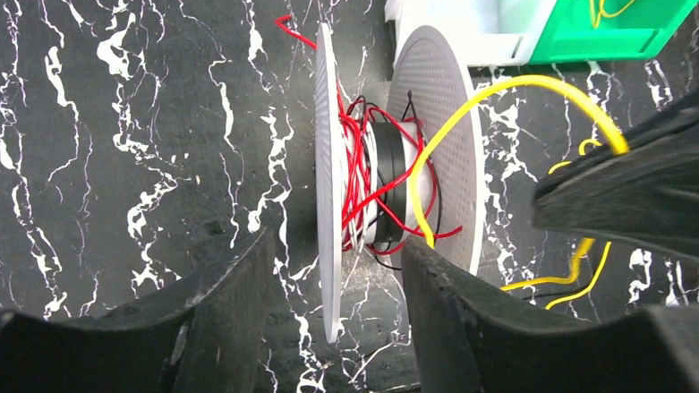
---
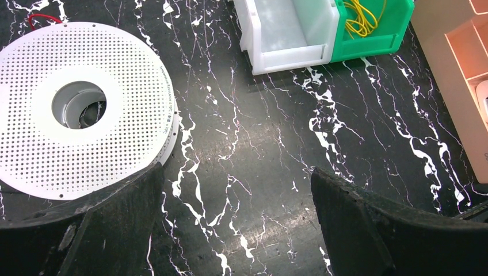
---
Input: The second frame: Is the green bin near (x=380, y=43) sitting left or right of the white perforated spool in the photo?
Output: right
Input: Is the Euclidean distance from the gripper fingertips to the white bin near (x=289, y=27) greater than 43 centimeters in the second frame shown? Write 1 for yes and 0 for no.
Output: 0
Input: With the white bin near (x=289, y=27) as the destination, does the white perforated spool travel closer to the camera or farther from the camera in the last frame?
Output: farther
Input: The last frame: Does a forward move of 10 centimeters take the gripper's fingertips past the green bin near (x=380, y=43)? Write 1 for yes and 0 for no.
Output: 0
